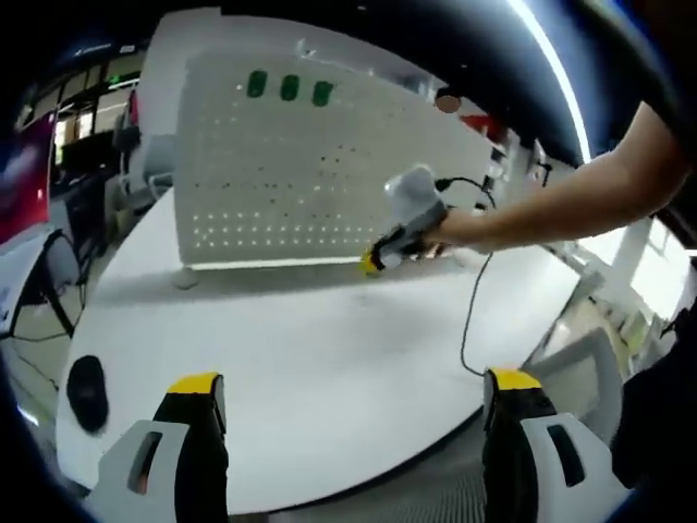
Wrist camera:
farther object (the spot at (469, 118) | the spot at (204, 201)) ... The spot at (469, 118)
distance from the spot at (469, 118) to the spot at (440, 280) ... 4063 mm
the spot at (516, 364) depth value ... 313 mm
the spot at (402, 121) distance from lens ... 368 mm
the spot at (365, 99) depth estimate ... 318 mm
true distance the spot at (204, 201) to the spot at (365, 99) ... 312 mm
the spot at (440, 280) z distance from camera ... 519 mm
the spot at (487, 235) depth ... 244 mm
